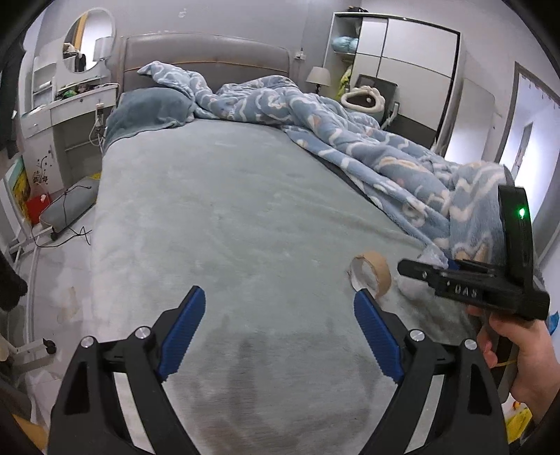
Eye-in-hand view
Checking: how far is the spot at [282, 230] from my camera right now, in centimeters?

29 cm

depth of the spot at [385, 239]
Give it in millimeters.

302 mm

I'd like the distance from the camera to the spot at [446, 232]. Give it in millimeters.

272 mm

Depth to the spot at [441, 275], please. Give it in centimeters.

14 cm

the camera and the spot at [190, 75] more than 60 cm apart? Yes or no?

yes

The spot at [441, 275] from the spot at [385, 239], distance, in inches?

7 in

